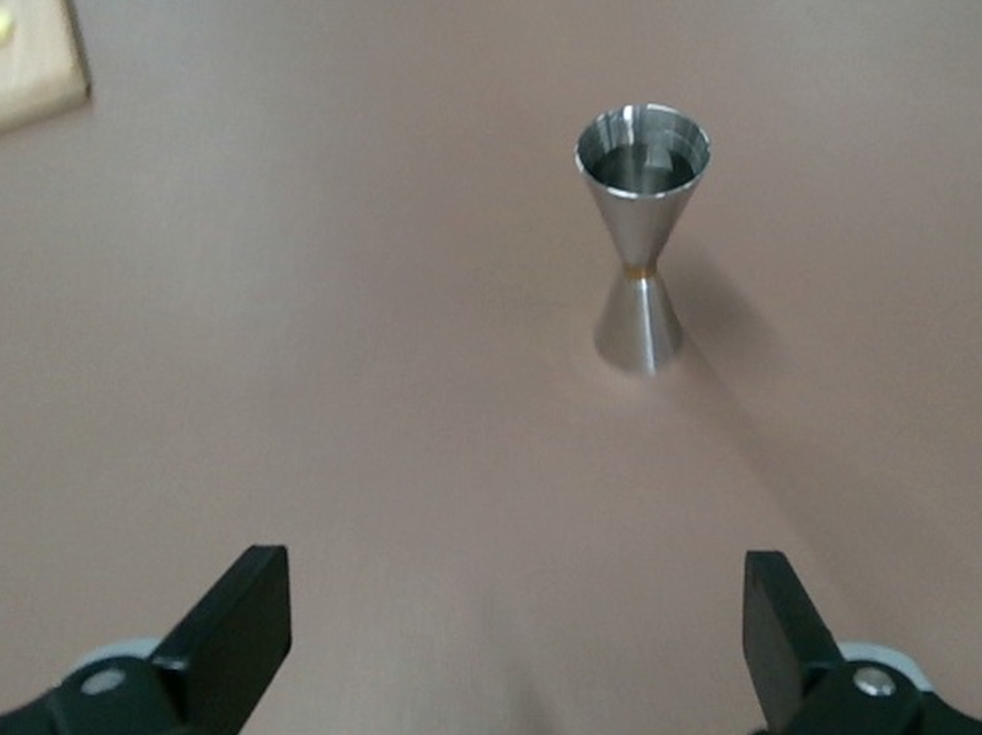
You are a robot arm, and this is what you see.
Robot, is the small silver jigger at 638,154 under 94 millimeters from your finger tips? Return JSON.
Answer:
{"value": false}
